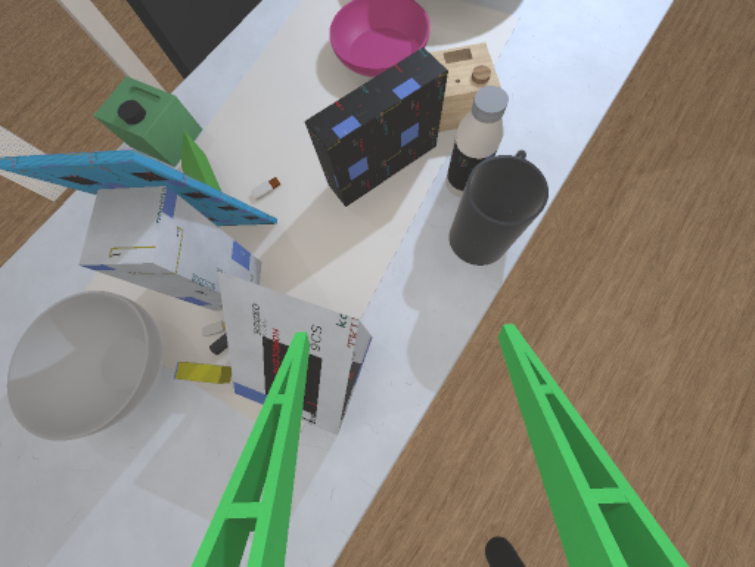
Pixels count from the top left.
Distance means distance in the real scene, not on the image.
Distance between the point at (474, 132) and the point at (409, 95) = 7.4 cm
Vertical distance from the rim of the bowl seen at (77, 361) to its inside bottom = 5.7 cm
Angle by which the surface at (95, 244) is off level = 0 deg
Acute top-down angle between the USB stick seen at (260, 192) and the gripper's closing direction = 33 deg
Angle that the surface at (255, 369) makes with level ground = 49 deg
